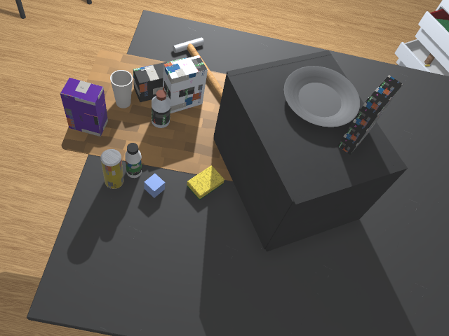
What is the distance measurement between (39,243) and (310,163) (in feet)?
4.372

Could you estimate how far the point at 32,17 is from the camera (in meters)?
2.558

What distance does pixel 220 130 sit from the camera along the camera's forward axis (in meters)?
1.333

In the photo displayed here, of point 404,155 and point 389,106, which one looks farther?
point 389,106

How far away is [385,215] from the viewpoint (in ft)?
4.471

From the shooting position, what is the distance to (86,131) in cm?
135.8

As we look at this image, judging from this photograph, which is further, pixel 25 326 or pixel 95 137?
pixel 25 326

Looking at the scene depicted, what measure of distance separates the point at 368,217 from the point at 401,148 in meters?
0.308

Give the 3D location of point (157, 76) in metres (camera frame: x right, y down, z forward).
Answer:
(-0.207, -0.282, 1.398)

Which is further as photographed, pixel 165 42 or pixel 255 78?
pixel 165 42

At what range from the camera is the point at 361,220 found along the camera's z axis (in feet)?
4.405

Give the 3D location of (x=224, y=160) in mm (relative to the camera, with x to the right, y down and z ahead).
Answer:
(1, -22, 1370)

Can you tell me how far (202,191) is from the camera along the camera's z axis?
1288mm

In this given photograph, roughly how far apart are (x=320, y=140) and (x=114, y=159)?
20.78 inches

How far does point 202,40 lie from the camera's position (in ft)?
5.247

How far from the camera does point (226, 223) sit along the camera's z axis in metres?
1.278

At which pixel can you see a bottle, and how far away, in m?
(161,109), 1.335 m

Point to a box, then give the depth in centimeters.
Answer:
(184, 82), 134.9 centimeters

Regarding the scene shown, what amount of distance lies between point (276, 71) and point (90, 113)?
52.9 centimetres
